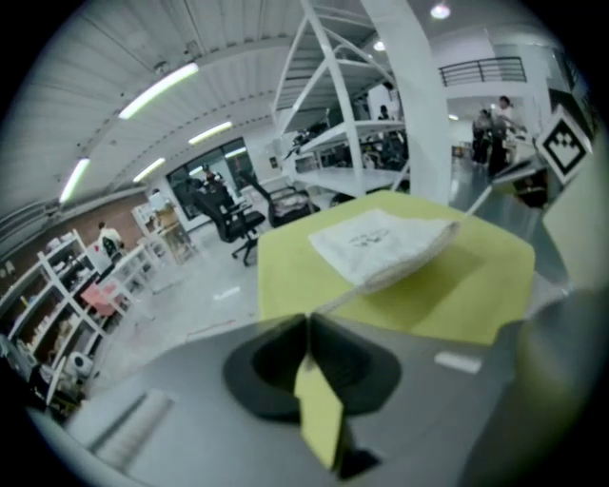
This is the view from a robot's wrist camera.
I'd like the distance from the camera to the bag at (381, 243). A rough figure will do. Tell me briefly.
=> Approximately 29 cm.
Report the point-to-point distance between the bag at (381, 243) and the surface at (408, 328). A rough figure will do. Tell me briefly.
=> About 18 cm apart.
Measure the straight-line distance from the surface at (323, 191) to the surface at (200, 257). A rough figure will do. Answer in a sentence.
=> My estimate is 278 cm.
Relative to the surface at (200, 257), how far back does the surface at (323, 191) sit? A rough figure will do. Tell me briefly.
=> Just about 52 cm.
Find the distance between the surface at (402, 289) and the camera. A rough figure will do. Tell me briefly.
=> 20 cm.
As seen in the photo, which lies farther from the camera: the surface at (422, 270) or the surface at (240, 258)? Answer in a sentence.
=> The surface at (240, 258) is the farther one.
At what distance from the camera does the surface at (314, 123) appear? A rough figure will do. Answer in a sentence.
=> It's 177 cm away.
